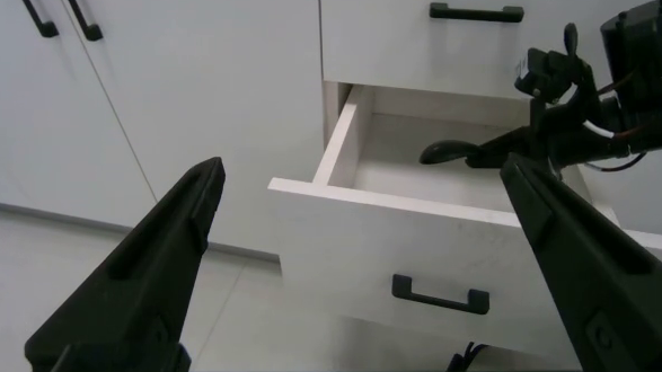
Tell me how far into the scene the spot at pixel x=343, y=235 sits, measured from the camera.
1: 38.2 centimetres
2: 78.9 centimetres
1
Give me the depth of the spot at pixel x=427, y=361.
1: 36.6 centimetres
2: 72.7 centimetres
2
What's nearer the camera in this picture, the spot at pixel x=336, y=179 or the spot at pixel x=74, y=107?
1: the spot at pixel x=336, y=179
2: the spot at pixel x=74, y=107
1
